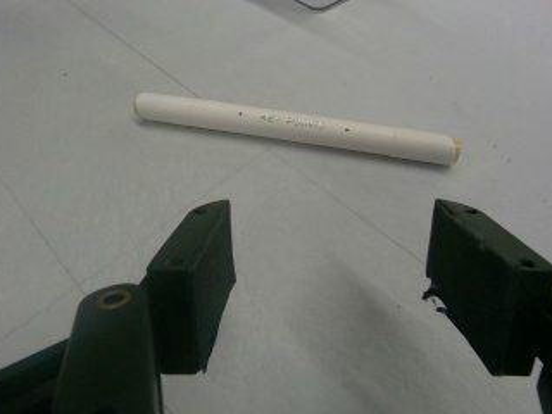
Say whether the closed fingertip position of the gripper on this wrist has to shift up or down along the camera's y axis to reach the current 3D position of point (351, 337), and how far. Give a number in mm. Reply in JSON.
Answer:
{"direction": "down", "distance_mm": 36}

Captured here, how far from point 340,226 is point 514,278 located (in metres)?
0.09

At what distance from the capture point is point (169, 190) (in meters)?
0.16

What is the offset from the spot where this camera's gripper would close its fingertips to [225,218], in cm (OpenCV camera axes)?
(-2.8, -0.4, -1.7)

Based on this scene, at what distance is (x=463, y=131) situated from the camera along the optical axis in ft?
0.57

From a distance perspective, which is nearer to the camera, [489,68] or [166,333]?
[166,333]

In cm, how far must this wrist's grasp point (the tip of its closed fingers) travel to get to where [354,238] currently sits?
3.4

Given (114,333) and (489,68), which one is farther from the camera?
(489,68)

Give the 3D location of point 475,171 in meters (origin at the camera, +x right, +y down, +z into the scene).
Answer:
(0.087, -0.015, 0.159)

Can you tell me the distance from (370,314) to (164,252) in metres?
0.08

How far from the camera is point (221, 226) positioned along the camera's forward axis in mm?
92

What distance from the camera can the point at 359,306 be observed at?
0.13m

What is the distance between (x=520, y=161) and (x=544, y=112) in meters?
0.04

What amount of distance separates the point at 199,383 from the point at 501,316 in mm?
88

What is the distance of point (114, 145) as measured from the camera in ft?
0.58

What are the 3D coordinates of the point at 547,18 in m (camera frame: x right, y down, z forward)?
(0.174, -0.121, 0.228)

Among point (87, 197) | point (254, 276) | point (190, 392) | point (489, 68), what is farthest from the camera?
point (489, 68)

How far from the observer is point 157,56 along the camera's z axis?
216mm

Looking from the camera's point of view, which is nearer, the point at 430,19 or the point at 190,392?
the point at 190,392

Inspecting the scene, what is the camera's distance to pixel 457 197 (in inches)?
5.95

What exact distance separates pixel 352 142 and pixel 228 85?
78 mm

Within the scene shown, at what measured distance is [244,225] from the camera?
0.485 feet

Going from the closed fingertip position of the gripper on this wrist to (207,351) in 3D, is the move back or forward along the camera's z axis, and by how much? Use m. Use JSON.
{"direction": "back", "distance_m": 0.034}

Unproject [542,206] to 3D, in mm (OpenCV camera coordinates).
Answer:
(110, 0, 147)

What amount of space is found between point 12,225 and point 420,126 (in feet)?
0.59

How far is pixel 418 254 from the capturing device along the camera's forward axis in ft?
0.45

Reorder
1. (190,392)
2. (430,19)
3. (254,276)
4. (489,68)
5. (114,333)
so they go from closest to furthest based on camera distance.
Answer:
(114,333) → (190,392) → (254,276) → (489,68) → (430,19)
